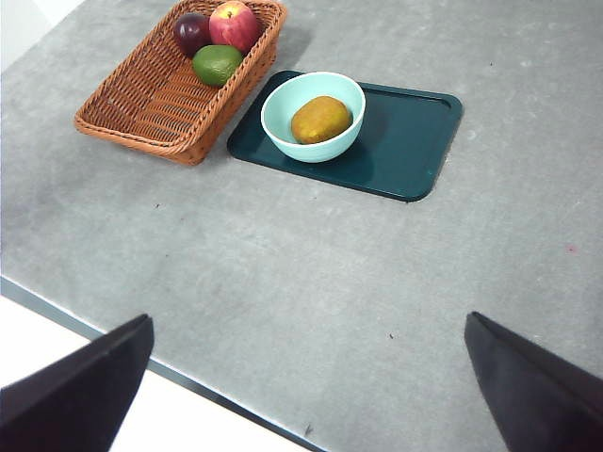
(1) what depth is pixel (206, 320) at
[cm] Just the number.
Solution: 43.0
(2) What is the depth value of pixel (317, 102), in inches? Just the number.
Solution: 19.8
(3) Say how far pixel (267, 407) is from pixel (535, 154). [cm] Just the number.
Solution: 37.9
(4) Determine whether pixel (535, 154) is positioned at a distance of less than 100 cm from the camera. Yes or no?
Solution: Yes
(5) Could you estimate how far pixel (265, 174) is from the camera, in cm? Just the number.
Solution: 52.1
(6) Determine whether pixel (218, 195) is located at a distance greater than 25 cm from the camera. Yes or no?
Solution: Yes
